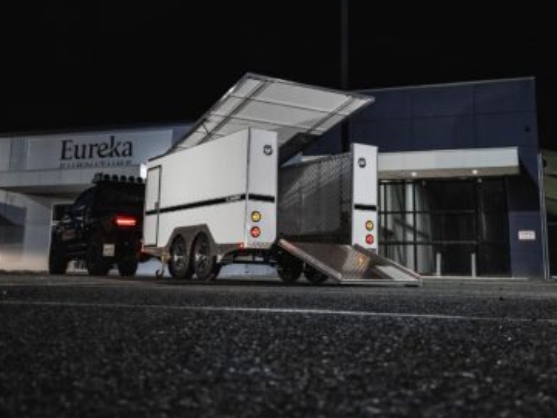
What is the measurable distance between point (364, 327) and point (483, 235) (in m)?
20.9

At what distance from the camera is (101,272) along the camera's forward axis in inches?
588

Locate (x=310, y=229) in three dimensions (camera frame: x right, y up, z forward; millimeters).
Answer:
(632, -388, 11976)

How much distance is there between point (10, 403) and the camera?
134cm

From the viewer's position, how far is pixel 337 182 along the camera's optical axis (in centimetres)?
1149

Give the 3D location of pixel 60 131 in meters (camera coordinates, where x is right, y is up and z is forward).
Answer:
(-9.71, 3.45, 27.09)

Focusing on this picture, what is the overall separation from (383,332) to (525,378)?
1069 mm

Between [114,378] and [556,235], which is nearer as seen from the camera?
[114,378]

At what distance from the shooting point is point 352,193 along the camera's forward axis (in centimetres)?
1100

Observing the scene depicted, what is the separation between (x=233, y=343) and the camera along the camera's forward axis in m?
2.36

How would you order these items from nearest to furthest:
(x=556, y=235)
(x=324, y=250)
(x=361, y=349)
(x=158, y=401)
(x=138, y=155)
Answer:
1. (x=158, y=401)
2. (x=361, y=349)
3. (x=324, y=250)
4. (x=556, y=235)
5. (x=138, y=155)

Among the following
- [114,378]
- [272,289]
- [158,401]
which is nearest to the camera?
[158,401]

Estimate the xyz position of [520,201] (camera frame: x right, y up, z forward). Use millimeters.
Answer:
(8873, 291, 22509)

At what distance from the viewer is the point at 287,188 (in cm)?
1228

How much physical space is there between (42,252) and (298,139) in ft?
62.4

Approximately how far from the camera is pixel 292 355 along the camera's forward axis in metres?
2.08

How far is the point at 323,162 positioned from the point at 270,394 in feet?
34.4

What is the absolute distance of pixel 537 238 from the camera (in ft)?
72.2

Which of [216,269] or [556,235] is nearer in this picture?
[216,269]

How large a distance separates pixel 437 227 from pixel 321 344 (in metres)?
21.6

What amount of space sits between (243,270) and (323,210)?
12258 millimetres

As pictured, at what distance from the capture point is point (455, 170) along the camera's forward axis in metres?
21.6

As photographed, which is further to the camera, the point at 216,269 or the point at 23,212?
the point at 23,212
